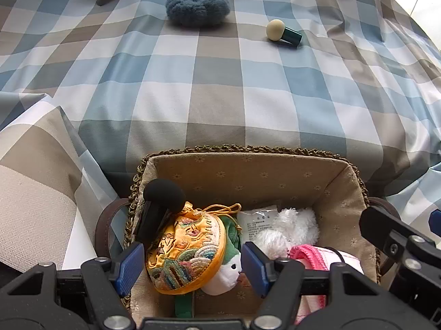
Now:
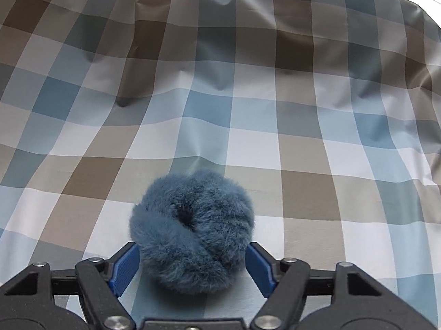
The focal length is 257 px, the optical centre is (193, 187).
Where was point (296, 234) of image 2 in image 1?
[205, 41]
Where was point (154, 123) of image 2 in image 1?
[121, 8]
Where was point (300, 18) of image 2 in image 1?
out of view
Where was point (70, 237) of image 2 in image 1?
[65, 58]
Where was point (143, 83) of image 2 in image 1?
out of view
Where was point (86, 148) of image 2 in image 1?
[75, 25]
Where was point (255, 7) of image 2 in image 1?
out of view
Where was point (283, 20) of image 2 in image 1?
out of view
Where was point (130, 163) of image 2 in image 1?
[105, 25]
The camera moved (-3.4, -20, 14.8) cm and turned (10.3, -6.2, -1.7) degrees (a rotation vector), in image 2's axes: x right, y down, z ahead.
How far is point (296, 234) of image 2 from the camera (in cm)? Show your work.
Same point in image 1: (205, 41)
Lens distortion: too large to triangulate
Estimated depth: about 22.5 cm
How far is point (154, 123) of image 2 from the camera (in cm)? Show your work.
Same point in image 1: (121, 8)
Lens distortion: too large to triangulate
Estimated depth: about 33.3 cm
